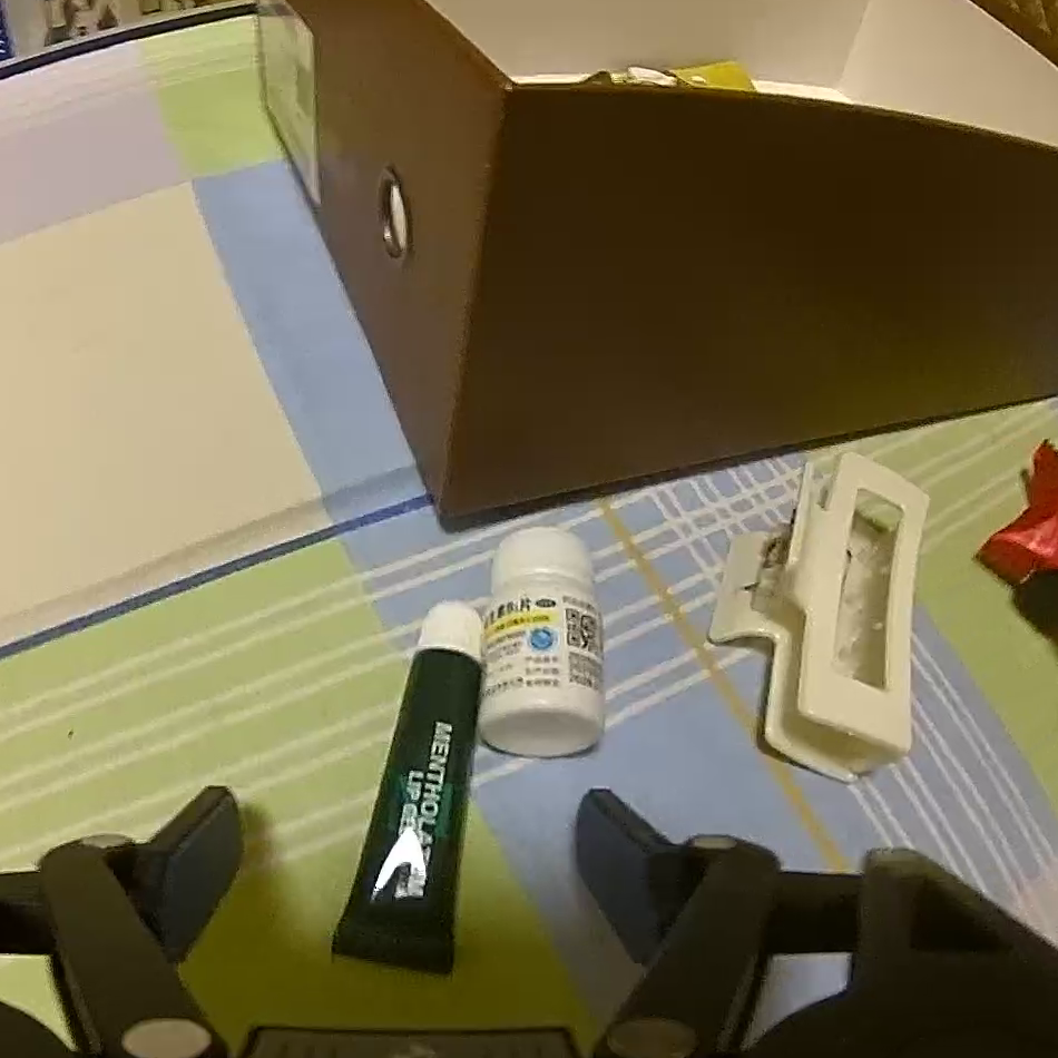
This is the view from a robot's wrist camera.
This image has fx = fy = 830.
lip balm tube (x, y): (412, 809)
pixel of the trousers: Not in frame.
white pill bottle position in the image: (540, 658)
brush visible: No.
checked tablecloth (x, y): (6, 430)
range to the brown box at (763, 263) (inches): 6.1
